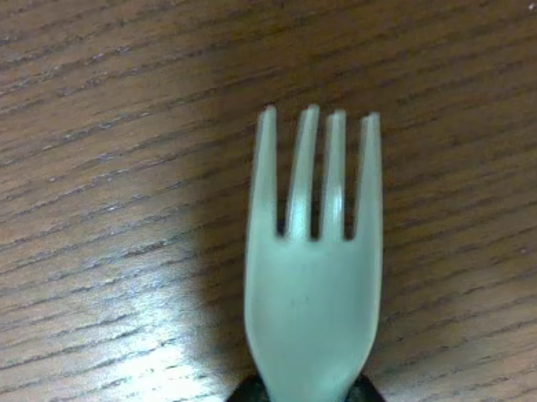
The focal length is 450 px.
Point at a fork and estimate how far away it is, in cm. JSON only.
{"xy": [313, 277], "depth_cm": 8.8}
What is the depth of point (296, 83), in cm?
8.0
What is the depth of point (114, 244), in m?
0.088
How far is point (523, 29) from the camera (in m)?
0.076
